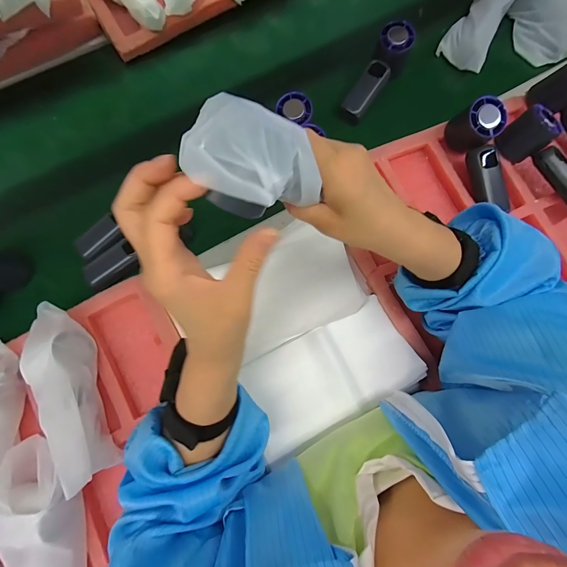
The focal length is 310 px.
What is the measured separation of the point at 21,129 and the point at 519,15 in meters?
0.905

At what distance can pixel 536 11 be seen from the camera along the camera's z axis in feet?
1.682

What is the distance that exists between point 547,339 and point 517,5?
617mm

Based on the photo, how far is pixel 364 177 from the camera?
0.236m

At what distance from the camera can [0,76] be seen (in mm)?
478

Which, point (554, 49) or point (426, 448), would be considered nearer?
point (426, 448)

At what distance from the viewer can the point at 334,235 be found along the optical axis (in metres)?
0.265

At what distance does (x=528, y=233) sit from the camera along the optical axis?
0.315 meters

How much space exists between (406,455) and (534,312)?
16.5cm

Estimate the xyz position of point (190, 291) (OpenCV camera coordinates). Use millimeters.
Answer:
(-59, 5, 195)

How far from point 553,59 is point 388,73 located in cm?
28.8

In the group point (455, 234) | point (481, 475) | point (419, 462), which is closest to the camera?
point (481, 475)

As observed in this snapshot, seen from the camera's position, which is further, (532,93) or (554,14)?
(554,14)

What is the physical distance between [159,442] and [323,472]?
14.7 centimetres

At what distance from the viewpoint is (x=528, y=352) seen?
24.3 centimetres

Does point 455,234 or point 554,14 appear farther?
point 554,14

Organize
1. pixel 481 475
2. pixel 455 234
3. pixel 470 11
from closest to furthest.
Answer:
pixel 481 475 → pixel 455 234 → pixel 470 11

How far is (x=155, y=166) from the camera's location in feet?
0.645

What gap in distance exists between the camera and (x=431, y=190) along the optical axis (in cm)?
45.4

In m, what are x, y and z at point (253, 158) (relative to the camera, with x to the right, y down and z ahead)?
(-0.017, -0.069, 0.170)

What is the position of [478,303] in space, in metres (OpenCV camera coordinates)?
(0.193, 0.019, 0.302)

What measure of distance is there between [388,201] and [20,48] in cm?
61.1

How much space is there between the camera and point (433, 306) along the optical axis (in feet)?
1.082
